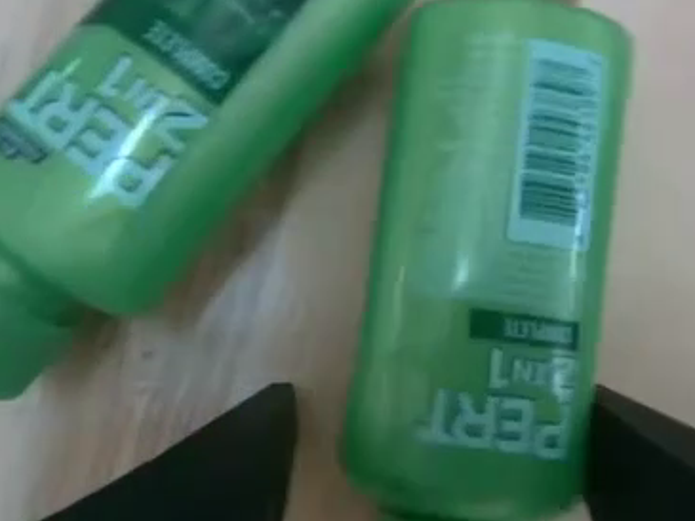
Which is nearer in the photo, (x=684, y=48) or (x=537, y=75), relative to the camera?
(x=537, y=75)

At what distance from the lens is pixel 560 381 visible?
0.08 metres

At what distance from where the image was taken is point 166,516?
0.06 m

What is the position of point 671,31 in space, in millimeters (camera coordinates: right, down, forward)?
(64, -45, 120)

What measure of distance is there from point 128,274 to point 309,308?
0.04m

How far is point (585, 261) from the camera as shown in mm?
86

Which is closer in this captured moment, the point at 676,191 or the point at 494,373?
the point at 494,373

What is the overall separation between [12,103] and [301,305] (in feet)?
0.18

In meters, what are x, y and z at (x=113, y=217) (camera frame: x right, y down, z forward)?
(-0.032, -0.006, 0.086)

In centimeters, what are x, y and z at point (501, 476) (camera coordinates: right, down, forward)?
(2.1, 2.9, 8.1)

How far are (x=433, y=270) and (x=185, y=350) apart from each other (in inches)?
2.05

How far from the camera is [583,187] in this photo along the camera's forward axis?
0.09m

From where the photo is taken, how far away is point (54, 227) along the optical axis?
85 millimetres

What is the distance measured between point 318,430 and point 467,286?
0.147 ft

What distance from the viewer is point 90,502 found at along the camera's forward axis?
6.4 centimetres

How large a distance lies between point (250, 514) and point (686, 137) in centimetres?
10.4

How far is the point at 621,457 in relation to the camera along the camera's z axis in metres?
0.08

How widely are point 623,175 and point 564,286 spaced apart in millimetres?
44

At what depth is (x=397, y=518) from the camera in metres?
0.09

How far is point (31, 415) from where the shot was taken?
0.11 metres
